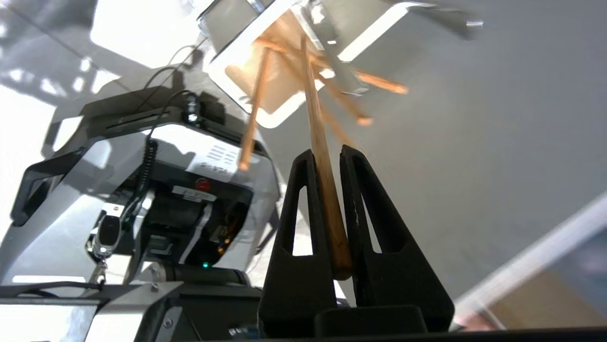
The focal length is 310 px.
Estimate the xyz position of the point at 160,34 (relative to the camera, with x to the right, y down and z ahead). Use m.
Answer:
(-0.336, -0.335, 0.737)

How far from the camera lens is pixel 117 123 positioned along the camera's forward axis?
2.035 ft

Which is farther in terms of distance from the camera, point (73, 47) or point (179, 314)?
point (73, 47)

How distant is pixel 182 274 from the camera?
53.0cm

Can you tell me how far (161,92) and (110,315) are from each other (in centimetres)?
60.9

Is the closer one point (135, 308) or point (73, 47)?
point (135, 308)

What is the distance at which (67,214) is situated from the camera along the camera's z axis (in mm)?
637

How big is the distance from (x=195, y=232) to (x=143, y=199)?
182mm

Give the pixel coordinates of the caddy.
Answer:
(265, 95)

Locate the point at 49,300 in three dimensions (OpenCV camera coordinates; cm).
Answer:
(-27.1, 13.6, 33.1)

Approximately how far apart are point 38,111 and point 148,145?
37.9cm

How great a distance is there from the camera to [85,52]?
703 mm

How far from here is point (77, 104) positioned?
2.497ft

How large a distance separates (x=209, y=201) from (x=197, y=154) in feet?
0.618

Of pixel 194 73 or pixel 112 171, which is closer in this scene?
pixel 112 171

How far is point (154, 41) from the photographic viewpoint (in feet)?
2.428

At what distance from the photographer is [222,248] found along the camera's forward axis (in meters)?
0.903

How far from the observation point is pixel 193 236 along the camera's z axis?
32.97 inches
